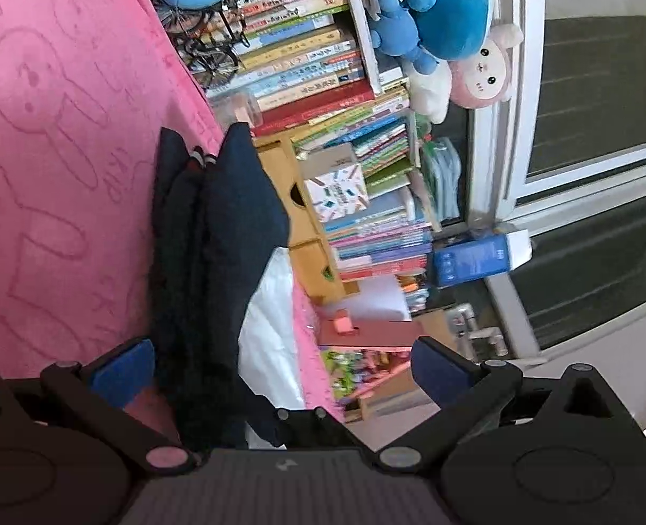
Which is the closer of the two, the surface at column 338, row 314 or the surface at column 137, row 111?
surface at column 137, row 111
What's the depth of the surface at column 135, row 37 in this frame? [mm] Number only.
293
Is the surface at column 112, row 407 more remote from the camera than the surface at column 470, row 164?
no
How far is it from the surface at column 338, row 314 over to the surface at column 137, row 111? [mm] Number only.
640
